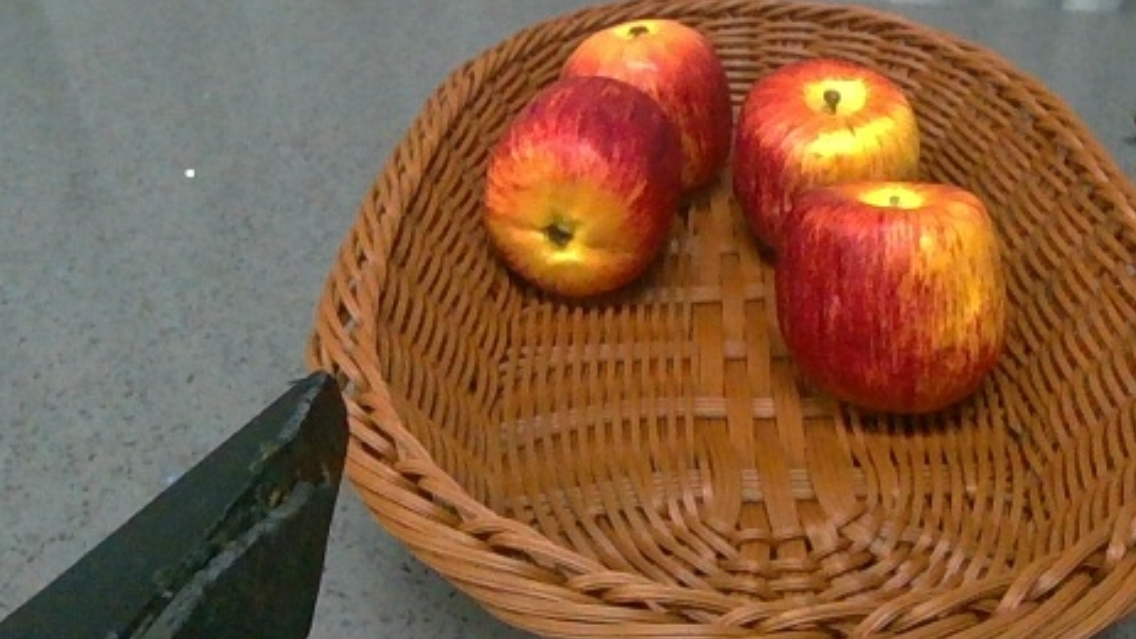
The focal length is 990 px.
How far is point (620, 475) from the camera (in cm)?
27.3
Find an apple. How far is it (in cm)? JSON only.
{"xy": [891, 308], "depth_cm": 26.2}
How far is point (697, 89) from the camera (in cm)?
37.0
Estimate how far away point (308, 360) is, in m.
0.232
